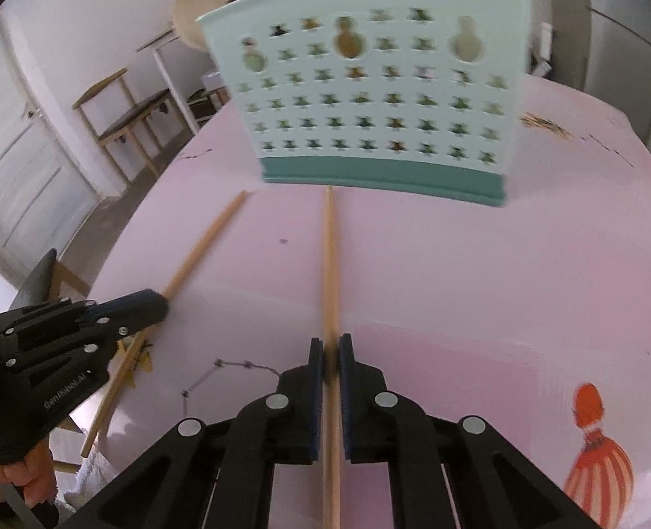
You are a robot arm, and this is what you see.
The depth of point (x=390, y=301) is 5.5 inches.
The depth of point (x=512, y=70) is 3.5 inches.
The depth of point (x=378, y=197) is 7.3 inches.
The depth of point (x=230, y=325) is 6.0 inches.
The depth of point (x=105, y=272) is 8.3 inches.
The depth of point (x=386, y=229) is 6.6 inches.
